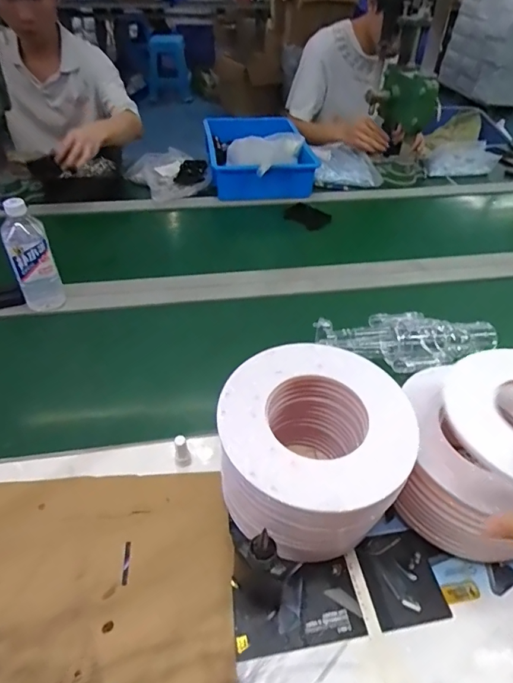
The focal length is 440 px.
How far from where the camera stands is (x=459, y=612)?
468mm

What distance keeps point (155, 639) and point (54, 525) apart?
16.6 cm

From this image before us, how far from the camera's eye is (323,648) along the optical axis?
17.56 inches

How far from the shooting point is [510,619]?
0.471 metres

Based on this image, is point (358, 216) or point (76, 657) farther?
point (358, 216)

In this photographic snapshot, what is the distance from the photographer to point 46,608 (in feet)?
1.475

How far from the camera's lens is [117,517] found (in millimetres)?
526

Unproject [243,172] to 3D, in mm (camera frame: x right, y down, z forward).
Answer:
(-30, -404, 1045)

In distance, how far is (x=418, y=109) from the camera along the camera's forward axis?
3.478 ft

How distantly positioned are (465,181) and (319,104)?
0.500 meters

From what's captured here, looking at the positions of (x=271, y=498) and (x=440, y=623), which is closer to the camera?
(x=271, y=498)

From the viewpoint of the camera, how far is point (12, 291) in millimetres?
779

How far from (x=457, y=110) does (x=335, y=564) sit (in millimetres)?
1838

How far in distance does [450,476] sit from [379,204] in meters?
0.879

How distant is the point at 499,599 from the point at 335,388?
11.27 inches

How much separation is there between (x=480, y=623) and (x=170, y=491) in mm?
364

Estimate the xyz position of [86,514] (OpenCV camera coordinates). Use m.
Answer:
(-0.200, 0.203, 0.522)

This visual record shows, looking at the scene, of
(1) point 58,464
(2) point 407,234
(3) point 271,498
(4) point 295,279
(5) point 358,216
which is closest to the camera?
(3) point 271,498

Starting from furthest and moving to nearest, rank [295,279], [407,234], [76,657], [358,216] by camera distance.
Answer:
[407,234], [358,216], [295,279], [76,657]

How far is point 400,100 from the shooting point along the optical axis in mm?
1097

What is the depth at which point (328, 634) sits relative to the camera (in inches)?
17.96

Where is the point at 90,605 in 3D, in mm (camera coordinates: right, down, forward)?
(-172, 273, 461)

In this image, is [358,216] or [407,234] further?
[407,234]
